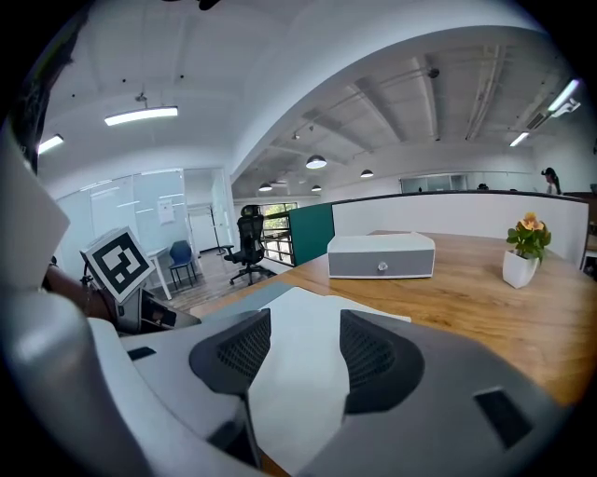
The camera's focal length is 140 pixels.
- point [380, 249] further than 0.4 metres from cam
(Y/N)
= N.
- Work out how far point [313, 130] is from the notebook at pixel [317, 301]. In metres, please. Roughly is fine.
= 4.4
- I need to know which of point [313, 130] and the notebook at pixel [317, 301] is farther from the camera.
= point [313, 130]
